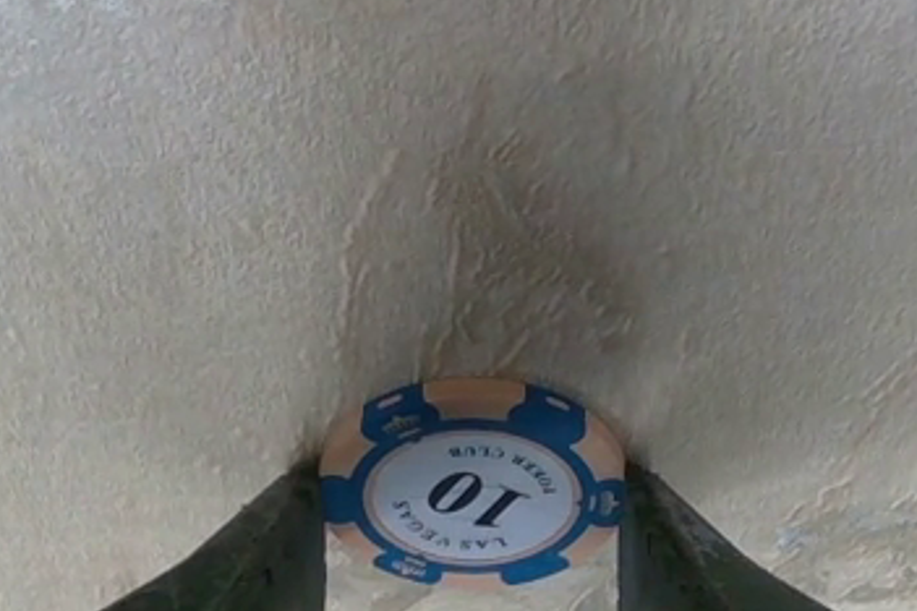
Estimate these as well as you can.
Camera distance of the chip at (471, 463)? 5.5 in or so.
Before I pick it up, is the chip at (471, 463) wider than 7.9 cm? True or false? false
